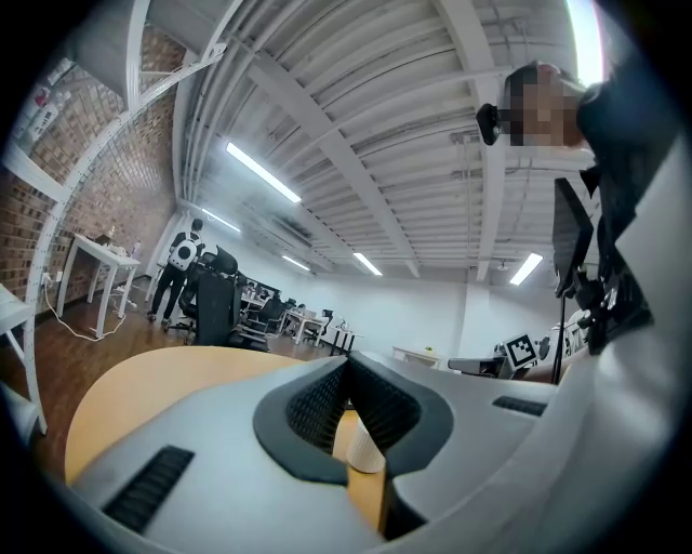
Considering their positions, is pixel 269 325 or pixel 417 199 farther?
pixel 269 325

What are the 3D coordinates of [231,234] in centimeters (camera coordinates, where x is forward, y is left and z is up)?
(382.9, 315.4, 117.5)

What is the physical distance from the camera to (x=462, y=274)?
3.418 metres

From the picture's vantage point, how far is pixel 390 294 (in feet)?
13.608

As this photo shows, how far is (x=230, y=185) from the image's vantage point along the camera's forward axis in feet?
8.857

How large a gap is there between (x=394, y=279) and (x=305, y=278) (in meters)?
2.872

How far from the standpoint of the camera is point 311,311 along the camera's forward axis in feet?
15.418

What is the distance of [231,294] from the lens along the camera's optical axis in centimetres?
121.6

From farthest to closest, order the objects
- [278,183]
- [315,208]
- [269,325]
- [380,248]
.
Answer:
[380,248], [315,208], [269,325], [278,183]

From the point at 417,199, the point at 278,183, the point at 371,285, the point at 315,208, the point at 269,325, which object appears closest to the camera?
the point at 278,183

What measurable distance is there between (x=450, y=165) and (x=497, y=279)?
291.0 cm

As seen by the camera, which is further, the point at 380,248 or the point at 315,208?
the point at 380,248

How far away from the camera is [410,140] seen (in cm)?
136.1

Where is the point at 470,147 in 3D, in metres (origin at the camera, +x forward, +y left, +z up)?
(1.167, -1.263, 1.333)

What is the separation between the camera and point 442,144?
4.171 feet

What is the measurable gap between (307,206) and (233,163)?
1.568 m

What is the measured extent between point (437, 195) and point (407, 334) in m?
3.017

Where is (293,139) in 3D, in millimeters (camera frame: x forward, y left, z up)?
(1637, 682, 1746)

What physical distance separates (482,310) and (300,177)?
14.153ft

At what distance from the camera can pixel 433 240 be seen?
2.901 metres

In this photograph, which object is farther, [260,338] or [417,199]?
[417,199]

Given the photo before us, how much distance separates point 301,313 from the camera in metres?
4.432

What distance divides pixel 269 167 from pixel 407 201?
2209mm
